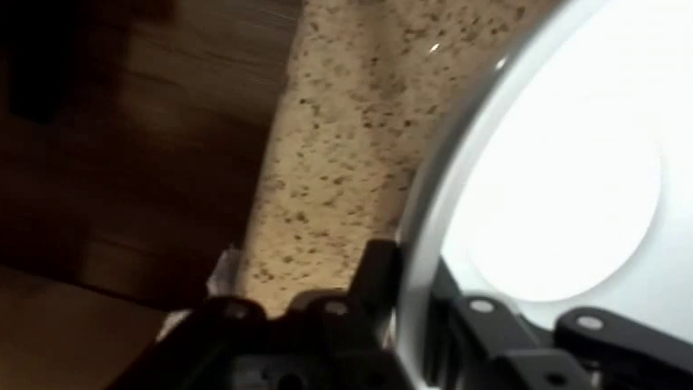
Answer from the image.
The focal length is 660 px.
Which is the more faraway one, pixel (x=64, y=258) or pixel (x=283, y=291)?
Pixel (x=64, y=258)
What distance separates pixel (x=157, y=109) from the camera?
45.1 inches
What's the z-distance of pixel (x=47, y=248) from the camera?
46.9 inches
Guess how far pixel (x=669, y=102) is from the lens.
7.7 inches
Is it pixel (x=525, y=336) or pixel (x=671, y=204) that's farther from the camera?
Pixel (x=671, y=204)
